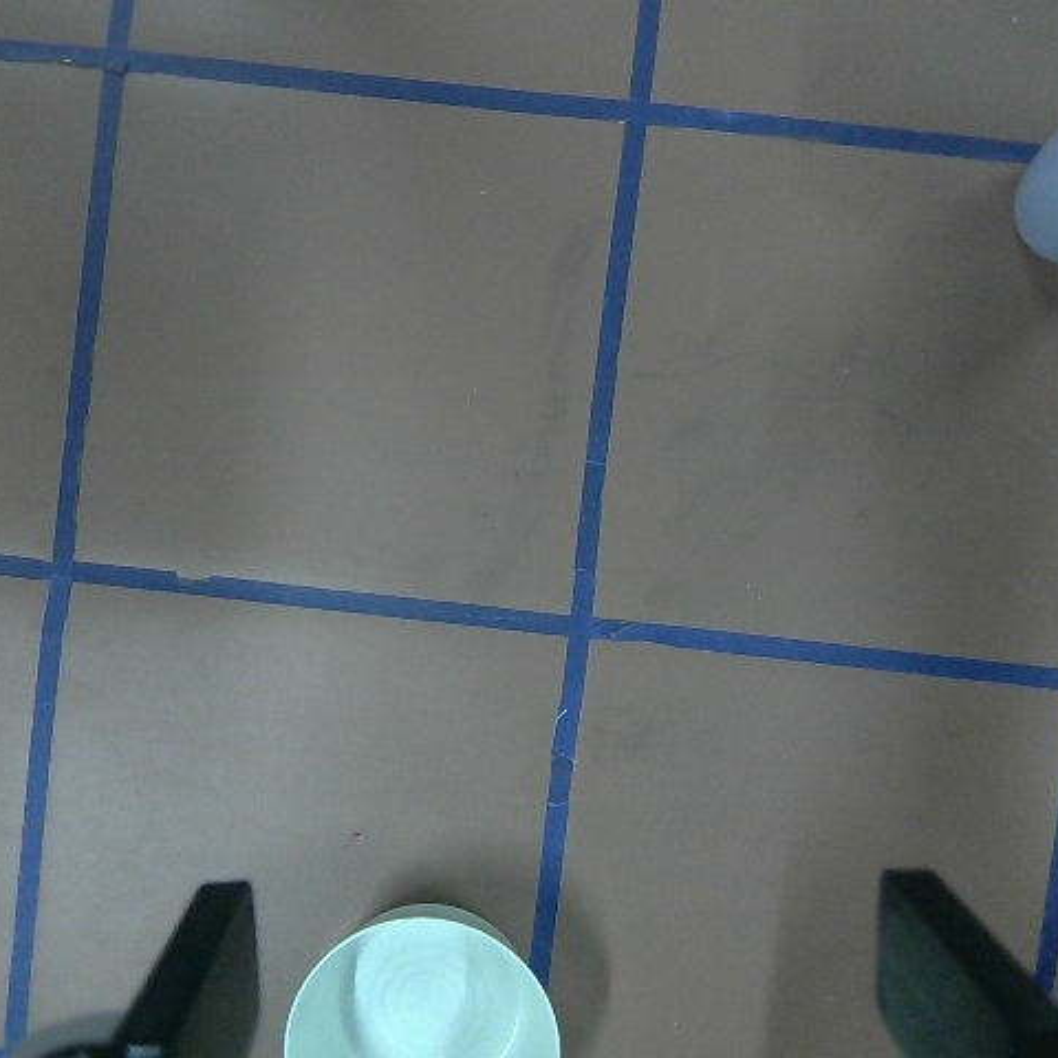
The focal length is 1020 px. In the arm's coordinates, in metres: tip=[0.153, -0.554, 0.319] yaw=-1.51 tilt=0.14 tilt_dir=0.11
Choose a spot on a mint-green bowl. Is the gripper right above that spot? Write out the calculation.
Mint-green bowl: pixel (422, 995)
Where the gripper would land: (523, 678)
Offset right in the image: about -0.050 m
Offset up in the image: about -0.149 m
Image right, in the arm's axes = (cos(yaw), sin(yaw)) = (cos(-1.51), sin(-1.51)) = (0.061, -0.998)
Image up, in the arm's axes = (-sin(yaw), cos(yaw)) = (0.998, 0.061)
Move = offset right * image right + offset up * image up = -0.050 * (0.061, -0.998) + (-0.149) * (0.998, 0.061) = (-0.152, 0.041) m
Target = tip + move = (0.153, -0.554) + (-0.152, 0.041) = (0.001, -0.513) m
Distance to move = sqrt((-0.152)^2 + 0.041^2) = 0.157 m
Lined up (within 0.02 m)? 0.157 >= 0.02, so no
